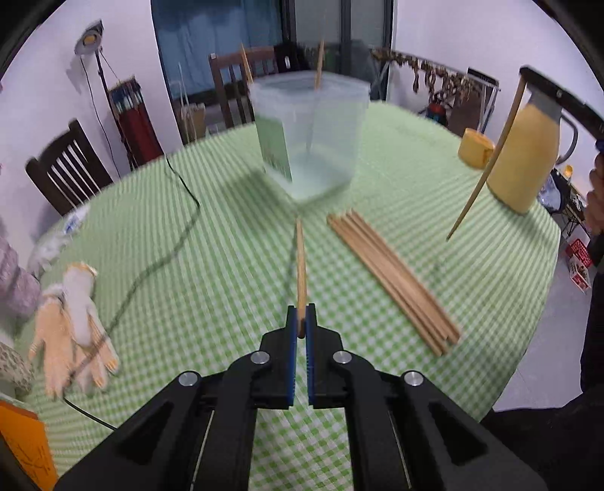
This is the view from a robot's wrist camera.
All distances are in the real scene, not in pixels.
the point at x=139, y=299 ↔ the point at x=331, y=337 distance: 0.288 metres
depth reading for the point at x=189, y=240: 0.322 metres
yellow cup (x, y): x=474, y=151
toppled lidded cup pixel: toppled lidded cup not found
